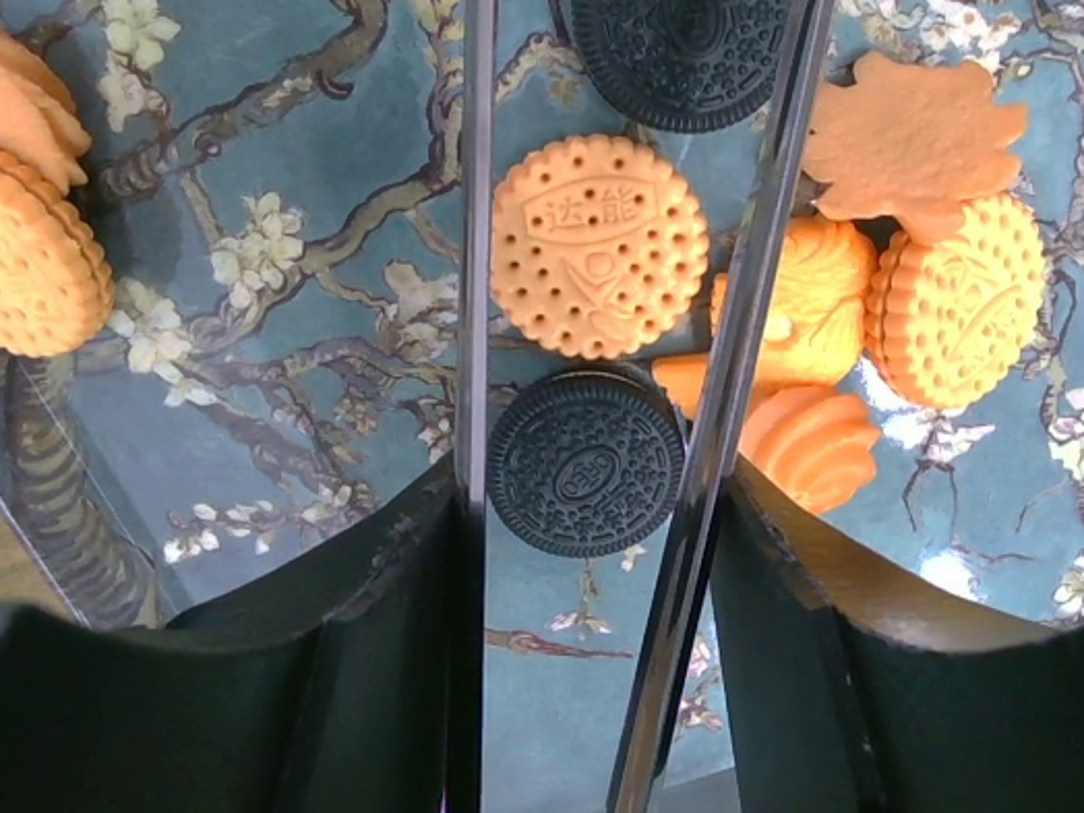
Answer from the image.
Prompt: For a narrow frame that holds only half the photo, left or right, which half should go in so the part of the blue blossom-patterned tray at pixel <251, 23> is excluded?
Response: right

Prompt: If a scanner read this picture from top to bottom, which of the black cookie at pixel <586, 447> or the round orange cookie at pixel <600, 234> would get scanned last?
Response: the black cookie

